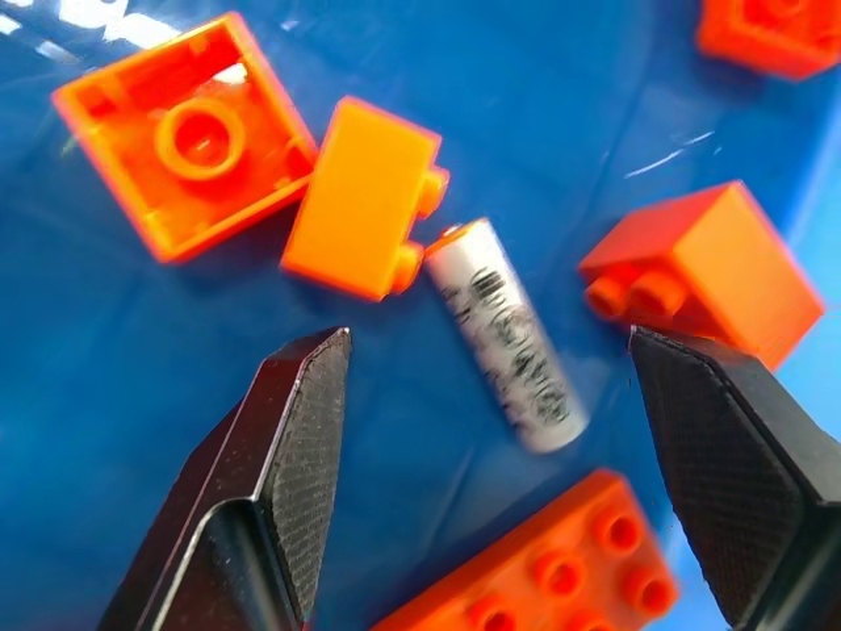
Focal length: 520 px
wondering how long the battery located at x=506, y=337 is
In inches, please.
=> I'd say 2.0 in.
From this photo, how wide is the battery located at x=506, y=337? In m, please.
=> About 0.015 m, judging by the image.
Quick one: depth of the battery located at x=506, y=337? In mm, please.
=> I'd estimate 107 mm.
